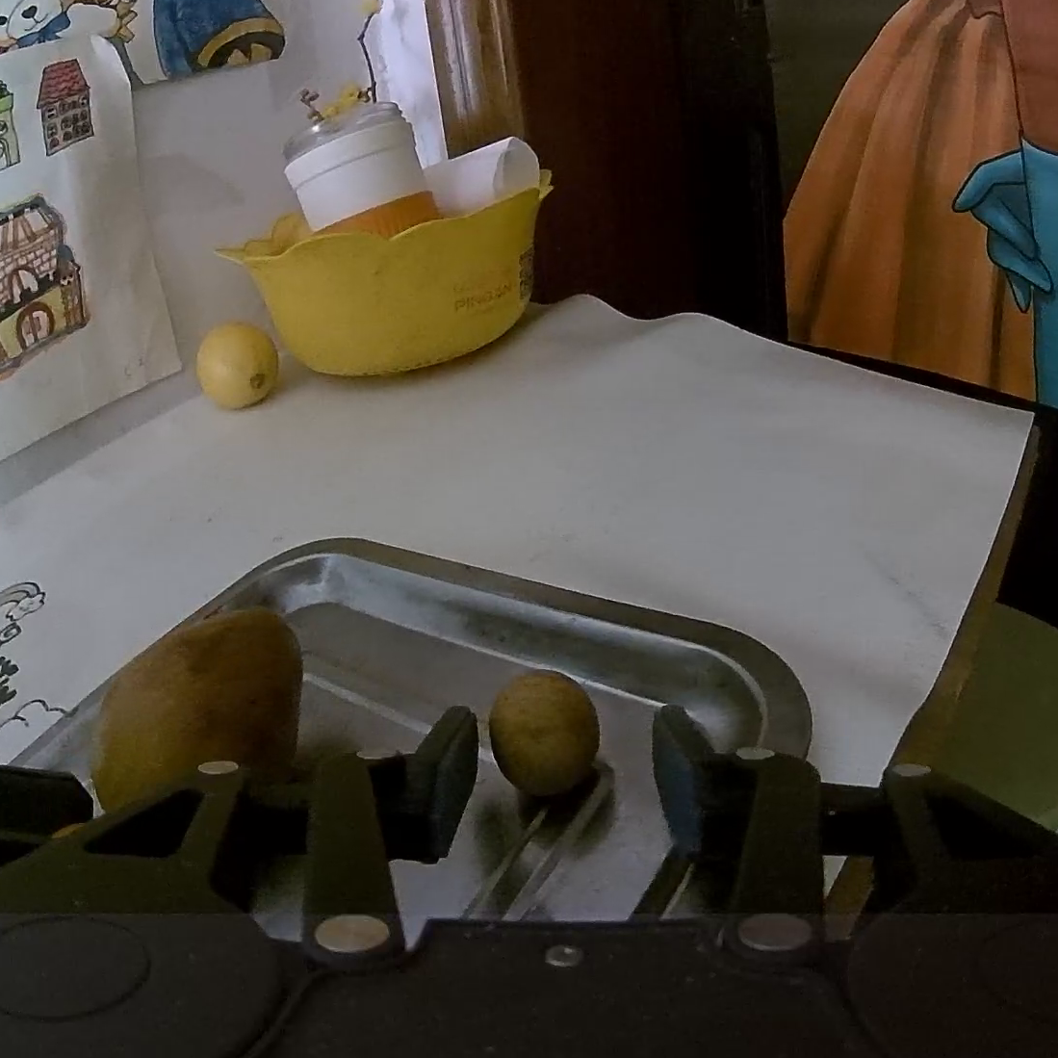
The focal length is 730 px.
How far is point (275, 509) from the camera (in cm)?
31.3
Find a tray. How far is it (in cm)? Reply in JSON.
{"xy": [403, 638], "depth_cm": 22.5}
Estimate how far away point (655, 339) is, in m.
0.423
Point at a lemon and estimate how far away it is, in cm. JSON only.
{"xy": [238, 360], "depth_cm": 40.8}
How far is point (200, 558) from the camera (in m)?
0.288
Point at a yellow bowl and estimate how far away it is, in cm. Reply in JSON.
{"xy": [355, 304], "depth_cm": 37.3}
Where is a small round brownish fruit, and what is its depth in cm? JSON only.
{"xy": [543, 721], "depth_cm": 15.7}
